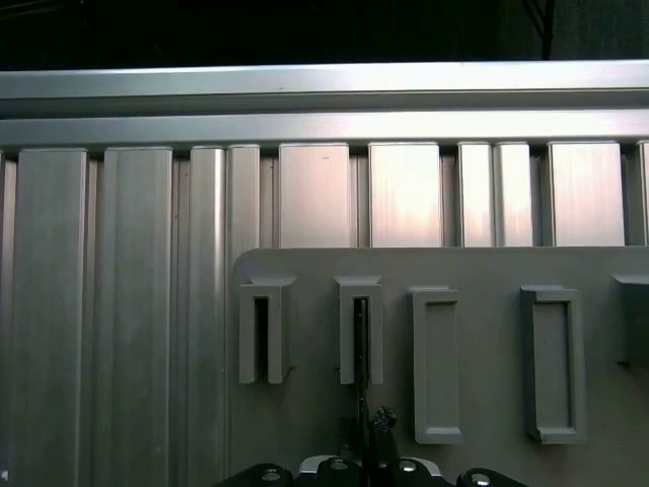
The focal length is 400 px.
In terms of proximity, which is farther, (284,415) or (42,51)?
(42,51)

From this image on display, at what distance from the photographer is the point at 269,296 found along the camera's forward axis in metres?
0.147

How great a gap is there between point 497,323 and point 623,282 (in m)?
0.055

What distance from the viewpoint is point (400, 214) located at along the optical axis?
0.174 meters

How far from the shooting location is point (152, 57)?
0.974 meters

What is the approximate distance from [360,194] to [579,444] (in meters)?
0.139

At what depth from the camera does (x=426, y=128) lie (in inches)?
6.89

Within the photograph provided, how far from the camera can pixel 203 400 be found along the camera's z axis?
172mm

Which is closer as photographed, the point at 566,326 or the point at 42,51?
the point at 566,326

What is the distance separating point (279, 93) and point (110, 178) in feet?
0.272

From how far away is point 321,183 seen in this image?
174 millimetres

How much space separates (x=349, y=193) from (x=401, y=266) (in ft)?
0.126

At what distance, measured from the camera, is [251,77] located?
0.572 ft

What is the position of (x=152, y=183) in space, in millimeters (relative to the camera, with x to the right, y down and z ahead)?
(-75, -29, 175)

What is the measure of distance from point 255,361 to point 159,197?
0.275 feet

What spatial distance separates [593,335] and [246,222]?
0.153 m

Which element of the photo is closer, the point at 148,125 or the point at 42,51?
the point at 148,125

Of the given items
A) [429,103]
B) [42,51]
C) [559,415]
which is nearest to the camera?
[559,415]

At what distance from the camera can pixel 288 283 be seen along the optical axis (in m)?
0.158

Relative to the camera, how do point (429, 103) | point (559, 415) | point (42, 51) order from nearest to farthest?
point (559, 415)
point (429, 103)
point (42, 51)

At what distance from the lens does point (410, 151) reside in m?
0.175

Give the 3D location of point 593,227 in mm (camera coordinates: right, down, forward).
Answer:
(117, -9, 173)

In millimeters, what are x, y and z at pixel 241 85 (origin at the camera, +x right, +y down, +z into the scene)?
(-35, -71, 175)
